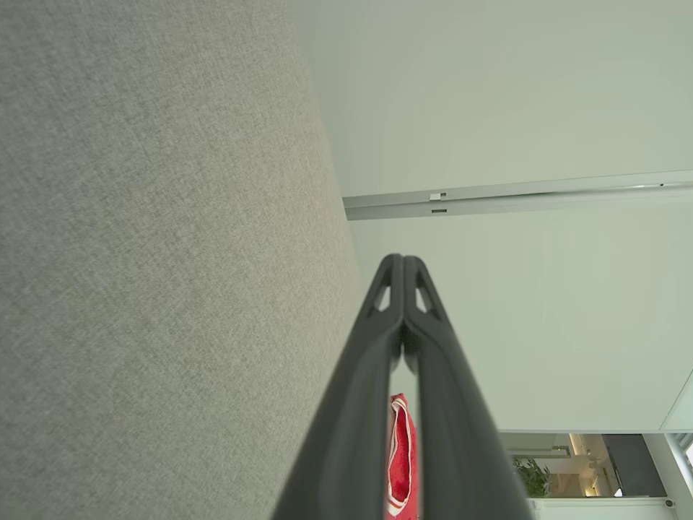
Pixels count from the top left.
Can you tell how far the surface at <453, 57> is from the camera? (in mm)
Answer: 553 mm
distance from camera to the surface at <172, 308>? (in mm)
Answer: 176 mm
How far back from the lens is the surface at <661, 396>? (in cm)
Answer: 95.4 cm
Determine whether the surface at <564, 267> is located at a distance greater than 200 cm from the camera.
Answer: no
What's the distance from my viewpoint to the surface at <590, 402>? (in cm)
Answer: 102.4 cm
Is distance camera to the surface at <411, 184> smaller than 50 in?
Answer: yes
